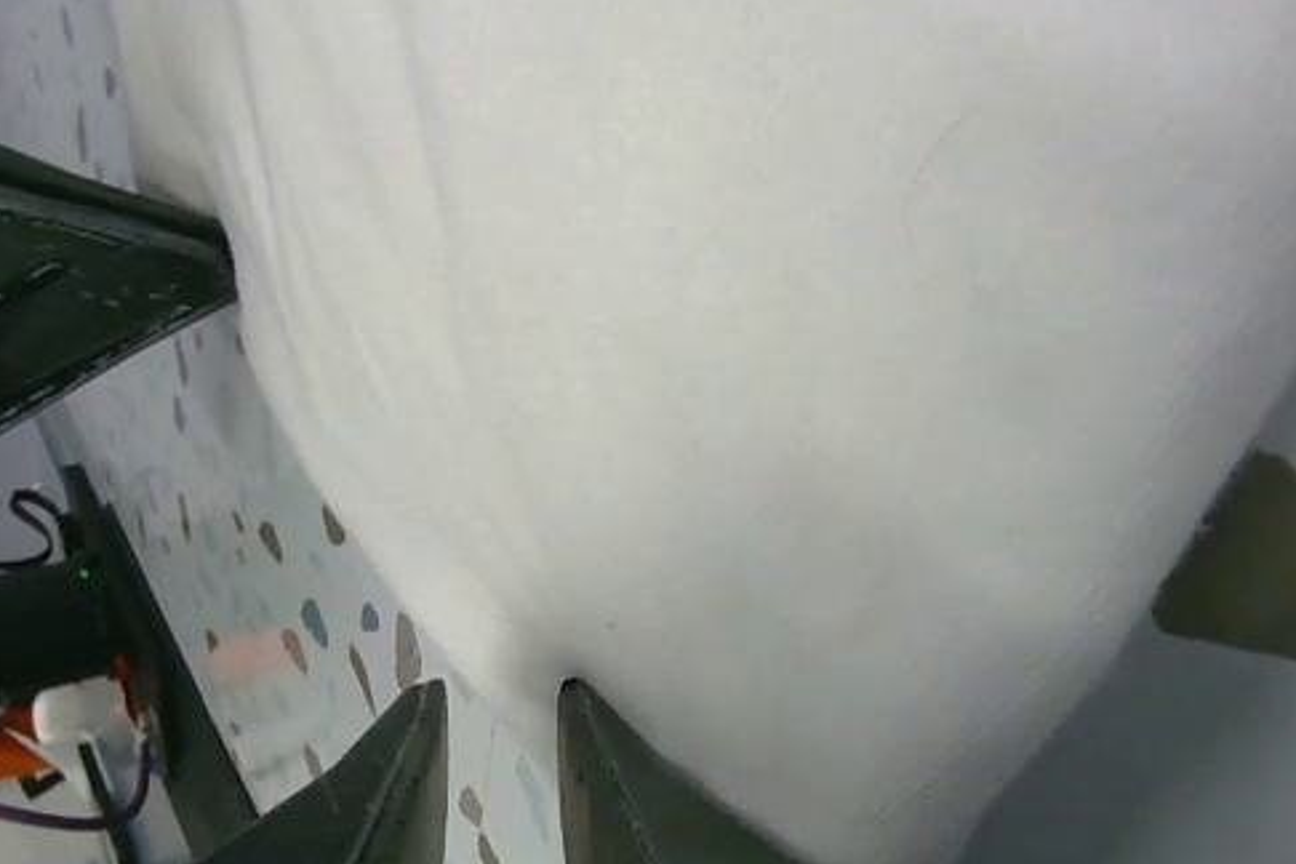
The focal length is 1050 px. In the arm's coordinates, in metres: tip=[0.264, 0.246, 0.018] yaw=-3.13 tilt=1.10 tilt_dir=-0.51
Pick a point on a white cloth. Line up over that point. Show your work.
White cloth: at (777, 326)
Going straight down, the gripper lands at: (549, 696)
Error right in the image ≈ 0.042 m
Error up in the image ≈ 0.060 m
Image right, in the arm's axes = (cos(yaw), sin(yaw)) = (cos(-3.13), sin(-3.13)) = (-1.000, -0.012)
Image up, in the arm's axes = (-sin(yaw), cos(yaw)) = (0.012, -1.000)
Move = error right × image right + error up × image up = 0.042 × (-1.000, -0.012) + 0.060 × (0.012, -1.000) = (-0.041, -0.061) m
New position = tip + move = (0.264, 0.246) + (-0.041, -0.061) = (0.223, 0.185) m
Length of the move = √((-0.041)² + (-0.061)²) = 0.073 m
Lined up already (within 0.02 m)? 0.073 ≥ 0.02, so no
